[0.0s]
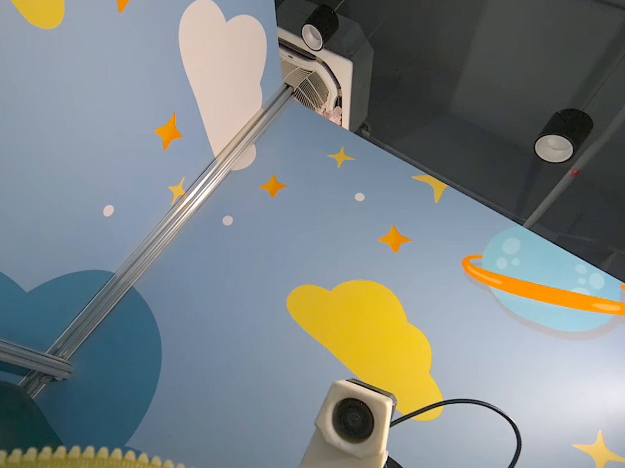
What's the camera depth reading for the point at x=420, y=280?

85.7 cm

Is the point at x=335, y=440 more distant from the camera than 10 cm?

yes

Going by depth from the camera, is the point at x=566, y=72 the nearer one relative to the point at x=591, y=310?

no

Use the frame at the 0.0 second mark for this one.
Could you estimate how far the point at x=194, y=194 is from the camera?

92.0 cm

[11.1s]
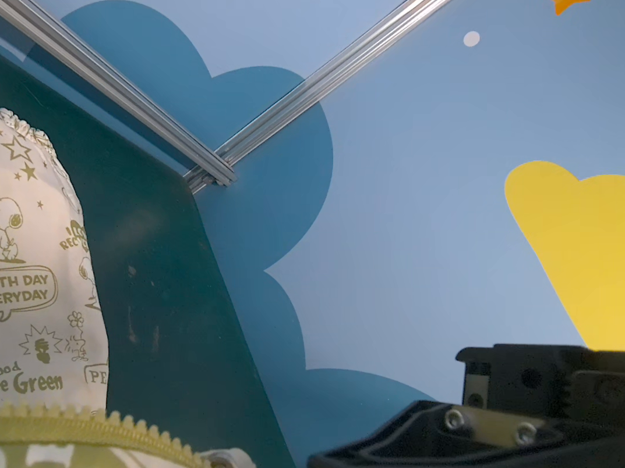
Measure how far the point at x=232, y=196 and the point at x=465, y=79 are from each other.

47.1 cm

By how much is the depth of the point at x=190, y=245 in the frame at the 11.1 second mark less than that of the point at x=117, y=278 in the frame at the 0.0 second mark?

12.1 cm

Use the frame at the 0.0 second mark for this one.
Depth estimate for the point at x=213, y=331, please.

80.5 cm

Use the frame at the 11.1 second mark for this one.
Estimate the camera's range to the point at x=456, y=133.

77.6 cm

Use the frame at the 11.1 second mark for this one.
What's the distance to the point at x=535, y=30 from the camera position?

77.6 cm

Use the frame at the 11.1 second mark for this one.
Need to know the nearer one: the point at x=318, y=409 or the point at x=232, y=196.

the point at x=318, y=409

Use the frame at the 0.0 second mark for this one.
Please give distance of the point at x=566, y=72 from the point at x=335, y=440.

298.8 cm

